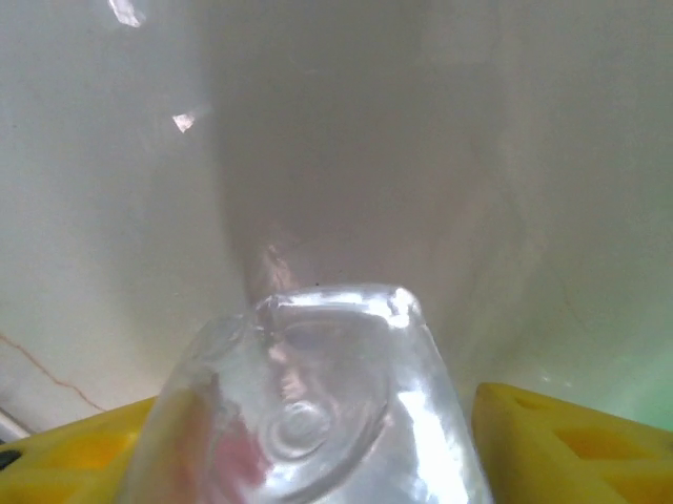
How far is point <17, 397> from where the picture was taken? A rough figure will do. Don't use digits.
ten centimetres

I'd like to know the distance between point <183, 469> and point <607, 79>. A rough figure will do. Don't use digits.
ten centimetres

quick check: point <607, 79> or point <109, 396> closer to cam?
point <607, 79>

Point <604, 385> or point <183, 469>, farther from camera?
point <604, 385>

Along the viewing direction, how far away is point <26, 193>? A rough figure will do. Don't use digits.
seven centimetres

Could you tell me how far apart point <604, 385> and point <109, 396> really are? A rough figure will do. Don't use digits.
twelve centimetres

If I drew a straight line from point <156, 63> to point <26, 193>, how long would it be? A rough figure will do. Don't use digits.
four centimetres

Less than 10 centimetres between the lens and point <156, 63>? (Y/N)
Y

